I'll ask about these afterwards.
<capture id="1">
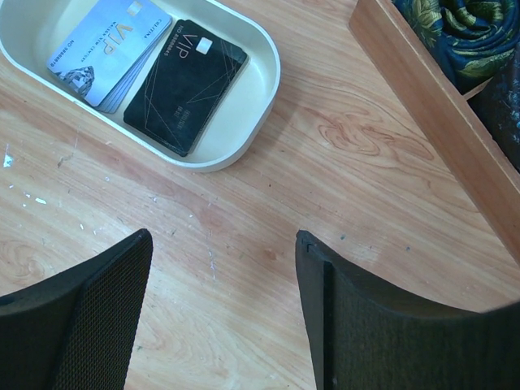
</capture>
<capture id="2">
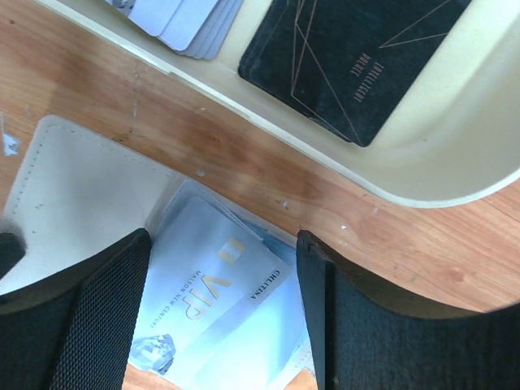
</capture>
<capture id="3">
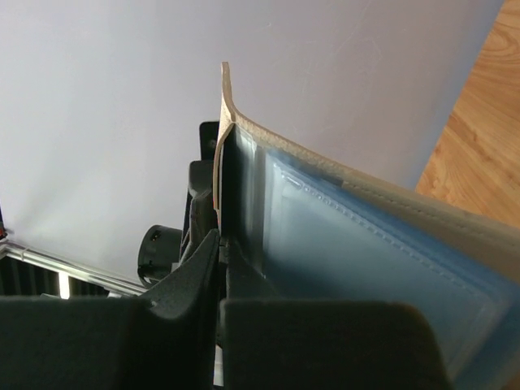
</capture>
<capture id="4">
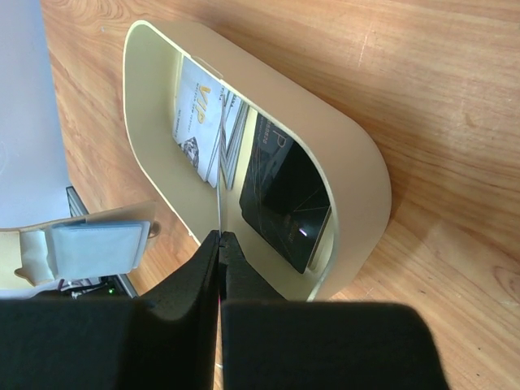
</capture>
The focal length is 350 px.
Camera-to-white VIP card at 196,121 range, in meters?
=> 0.232 m.
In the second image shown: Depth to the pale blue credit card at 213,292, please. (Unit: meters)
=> 0.155 m.
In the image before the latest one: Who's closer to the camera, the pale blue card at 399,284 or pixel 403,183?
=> The pale blue card at 399,284.
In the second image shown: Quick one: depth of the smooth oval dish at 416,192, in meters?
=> 0.113 m.
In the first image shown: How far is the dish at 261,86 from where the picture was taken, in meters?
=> 0.251 m.
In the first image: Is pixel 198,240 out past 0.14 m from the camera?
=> Yep.
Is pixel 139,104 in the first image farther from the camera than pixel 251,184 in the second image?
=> Yep.
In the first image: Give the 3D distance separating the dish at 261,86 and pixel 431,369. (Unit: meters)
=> 0.224 m.
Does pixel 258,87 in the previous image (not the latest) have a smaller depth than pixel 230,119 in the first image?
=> Nope.
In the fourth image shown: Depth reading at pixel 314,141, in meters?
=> 0.126 m.
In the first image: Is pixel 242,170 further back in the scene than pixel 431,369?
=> Yep.
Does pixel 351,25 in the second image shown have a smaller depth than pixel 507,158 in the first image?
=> Yep.
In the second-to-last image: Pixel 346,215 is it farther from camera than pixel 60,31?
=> Nope.
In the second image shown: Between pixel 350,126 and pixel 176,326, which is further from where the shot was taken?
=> Pixel 176,326.
